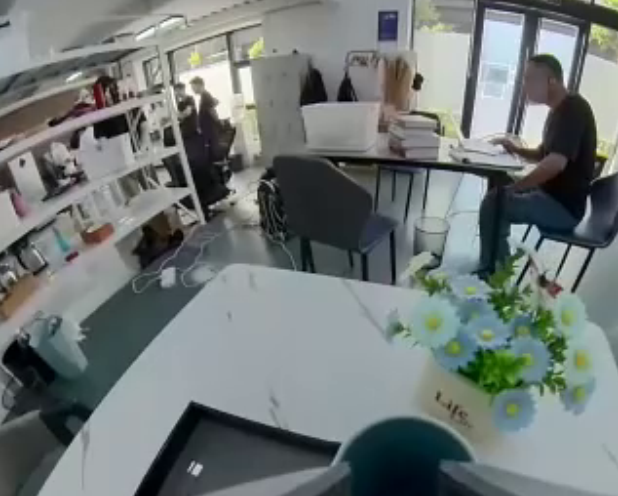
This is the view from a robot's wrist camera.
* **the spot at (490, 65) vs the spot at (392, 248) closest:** the spot at (392, 248)
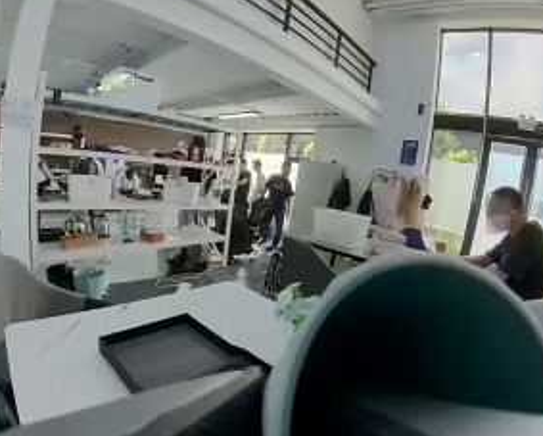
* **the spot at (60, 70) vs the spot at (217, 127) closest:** the spot at (217, 127)
